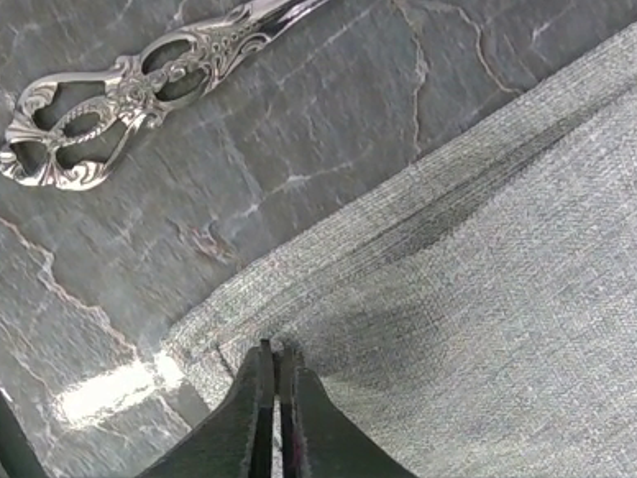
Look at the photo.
The estimated depth of the spot at pixel (614, 9) from the camera is 142 millimeters.
Measured point to point, the spot at pixel (40, 239) and the spot at pixel (263, 309) are 55 millimeters apart.
Straight-line distance, the spot at pixel (325, 81) to the spot at pixel (76, 43): 55 millimeters.
Between the spot at pixel (614, 9) and the spot at pixel (577, 10), the distance is 8 millimeters.
In camera coordinates, the spot at pixel (263, 309) has a depth of 153 millimeters.
